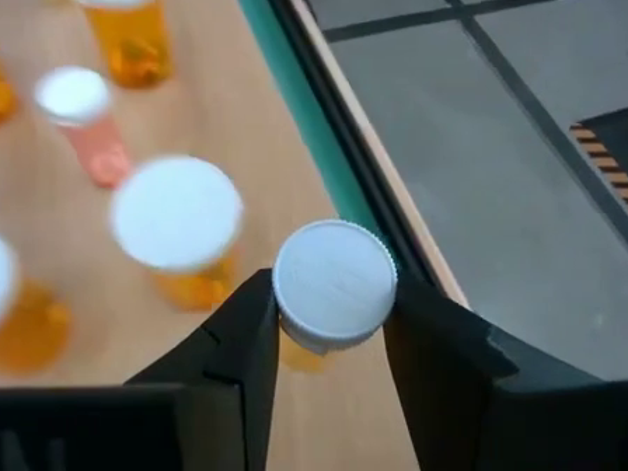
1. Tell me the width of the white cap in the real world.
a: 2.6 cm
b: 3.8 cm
a: 2.6 cm
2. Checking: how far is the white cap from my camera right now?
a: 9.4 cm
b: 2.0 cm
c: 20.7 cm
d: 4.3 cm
a: 9.4 cm
